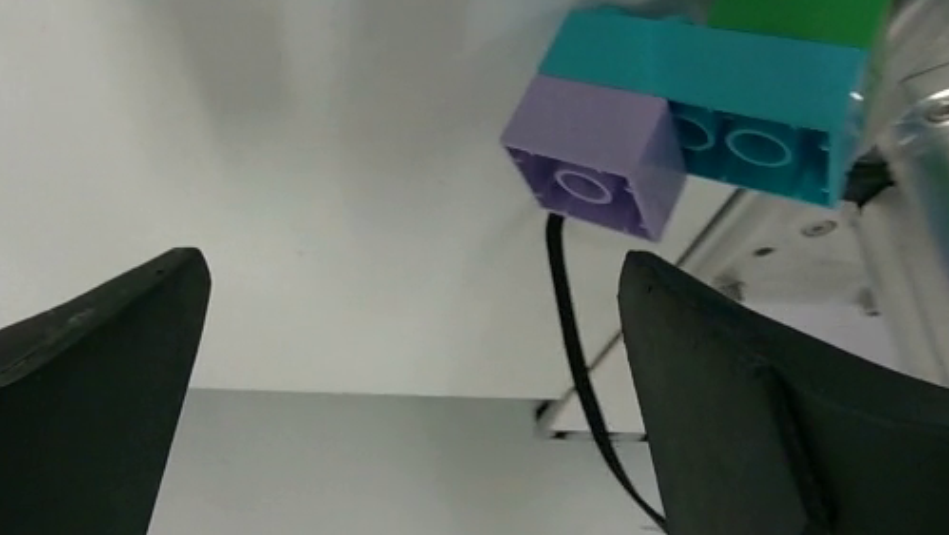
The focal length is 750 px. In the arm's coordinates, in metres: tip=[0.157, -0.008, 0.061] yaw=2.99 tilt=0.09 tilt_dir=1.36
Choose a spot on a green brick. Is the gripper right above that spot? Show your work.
Green brick: pixel (820, 2)
Where the gripper would land: (416, 41)
Error right in the picture ≈ 0.081 m
Error up in the picture ≈ 0.033 m
Picture right, in the arm's axes = (cos(yaw), sin(yaw)) = (cos(2.99), sin(2.99)) = (-0.989, 0.151)
Picture up, in the arm's axes = (-sin(yaw), cos(yaw)) = (-0.151, -0.989)
Move = error right × picture right + error up × picture up = 0.081 × (-0.989, 0.151) + 0.033 × (-0.151, -0.989) = (-0.085, -0.020) m
Goal = tip + move = (0.157, -0.008) + (-0.085, -0.020) = (0.072, -0.028) m
Distance to move = √((-0.085)² + (-0.020)²) = 0.087 m
Lined up (within 0.02 m)? 0.087 ≥ 0.02, so no
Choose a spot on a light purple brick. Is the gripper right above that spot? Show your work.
Light purple brick: pixel (596, 153)
Where the gripper would land: (416, 41)
Error right in the picture ≈ 0.037 m
Error up in the picture ≈ 0.014 m, ignoring height (the point only appears below the landing spot because of the viewpoint)
Picture right, in the arm's axes = (cos(yaw), sin(yaw)) = (cos(2.99), sin(2.99)) = (-0.989, 0.151)
Picture up, in the arm's axes = (-sin(yaw), cos(yaw)) = (-0.151, -0.989)
Move = error right × picture right + error up × picture up = 0.037 × (-0.989, 0.151) + 0.014 × (-0.151, -0.989) = (-0.039, -0.008) m
Goal = tip + move = (0.157, -0.008) + (-0.039, -0.008) = (0.118, -0.016) m
Distance to move = √((-0.039)² + (-0.008)²) = 0.040 m
Lined up (within 0.02 m)? 0.040 ≥ 0.02, so no
